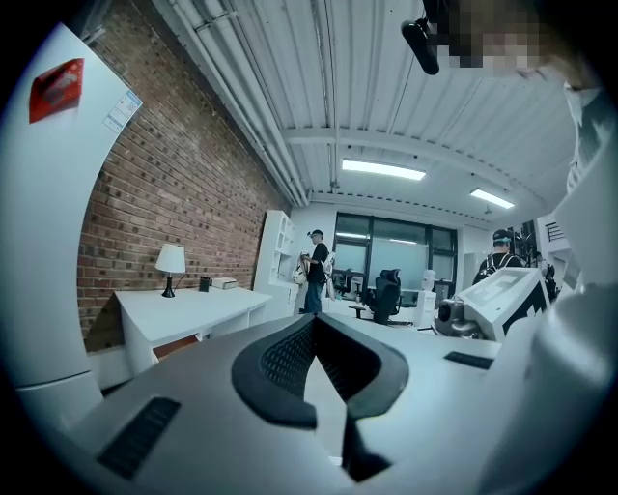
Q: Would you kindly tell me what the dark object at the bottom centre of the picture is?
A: The gripper's jaws
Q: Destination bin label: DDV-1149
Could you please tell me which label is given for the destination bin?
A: The destination bin label is DDV-1149.
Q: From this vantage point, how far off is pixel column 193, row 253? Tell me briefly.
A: 1.11 m, roughly.
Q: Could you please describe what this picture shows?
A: A fisheye view past a dark gripper shows an indoor room with a brick wall, white furniture, an office chair and a few people.
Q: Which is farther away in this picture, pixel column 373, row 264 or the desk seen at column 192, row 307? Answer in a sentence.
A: I'd go with pixel column 373, row 264.
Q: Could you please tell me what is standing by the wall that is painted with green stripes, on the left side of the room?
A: The wall is brown brick, not green-striped; a white desk stands there.
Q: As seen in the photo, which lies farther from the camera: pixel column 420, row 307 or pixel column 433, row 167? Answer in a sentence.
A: The more distant is pixel column 420, row 307.
